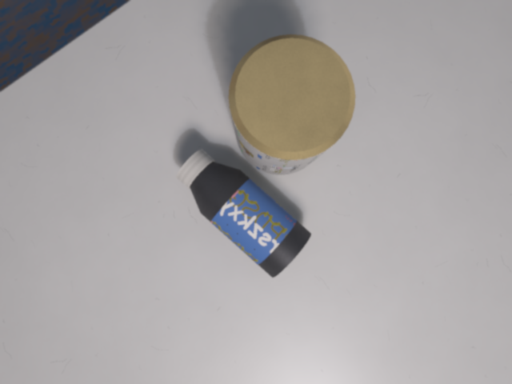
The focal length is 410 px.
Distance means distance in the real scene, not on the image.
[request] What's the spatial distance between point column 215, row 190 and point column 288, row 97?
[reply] 3.7 inches
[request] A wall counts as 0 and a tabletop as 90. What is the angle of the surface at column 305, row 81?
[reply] 90 deg
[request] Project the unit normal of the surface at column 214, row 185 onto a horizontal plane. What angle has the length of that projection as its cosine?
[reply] 65 deg
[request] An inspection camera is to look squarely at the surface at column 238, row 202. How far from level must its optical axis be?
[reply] 81 deg
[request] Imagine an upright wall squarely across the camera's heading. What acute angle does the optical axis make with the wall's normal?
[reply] 87 deg
